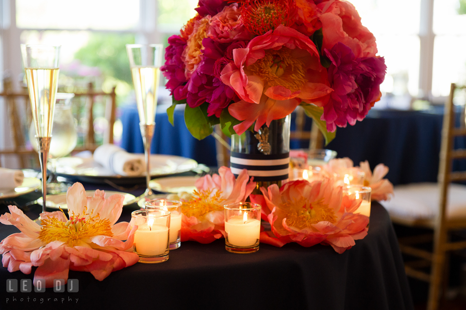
Does the black and white striped ribbon at <261, 165> have a width larger than 80 millimeters? Return a boolean.
False
50 millimeters wide hole, the glass vase at <263, 154> pass or not
Return a boolean.
False
Sanity check: how long is the second champagne flute at <146, 92> really? Give it in mm. Digits only.
253
size check: the white plate at <104, 173> or the drinking glass at <41, 96>, which wins?
white plate
What's the camera depth reading for the white plate at <104, 173>? Give it in mm. Digits only.
1290
